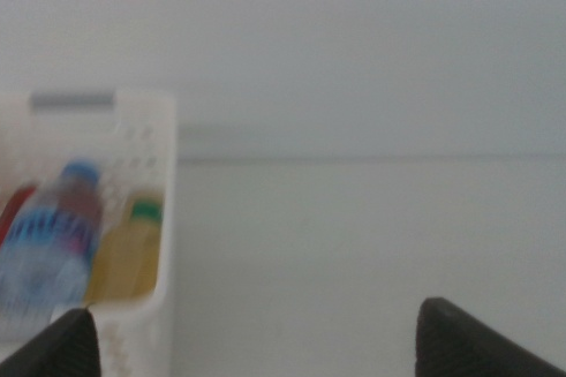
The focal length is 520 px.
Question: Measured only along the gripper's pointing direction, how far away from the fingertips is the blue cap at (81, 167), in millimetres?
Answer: 357

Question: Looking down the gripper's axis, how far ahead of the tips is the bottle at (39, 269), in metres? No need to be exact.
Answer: 0.23

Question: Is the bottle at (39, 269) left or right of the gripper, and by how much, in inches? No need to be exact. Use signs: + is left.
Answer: 6

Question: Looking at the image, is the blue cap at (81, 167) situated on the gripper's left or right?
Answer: left

